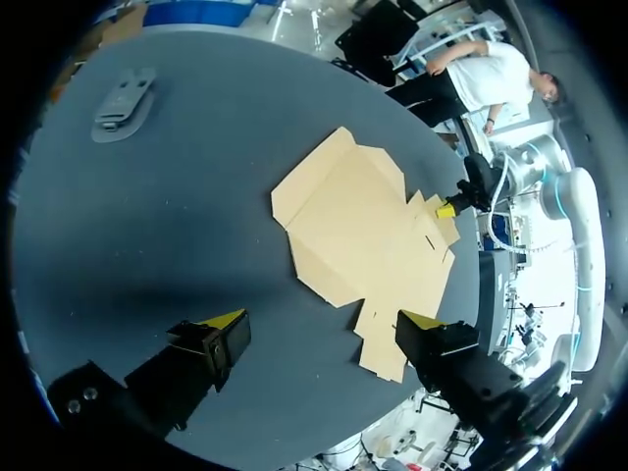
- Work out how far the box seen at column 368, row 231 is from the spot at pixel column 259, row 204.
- 0.157m
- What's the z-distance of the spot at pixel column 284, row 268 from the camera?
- 0.216m
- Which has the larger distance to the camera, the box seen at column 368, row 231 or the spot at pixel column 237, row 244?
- The box seen at column 368, row 231
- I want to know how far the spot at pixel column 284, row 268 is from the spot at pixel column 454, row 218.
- 0.523m
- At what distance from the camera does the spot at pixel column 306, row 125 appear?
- 0.254m
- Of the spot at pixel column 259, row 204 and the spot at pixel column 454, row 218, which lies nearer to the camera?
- The spot at pixel column 259, row 204
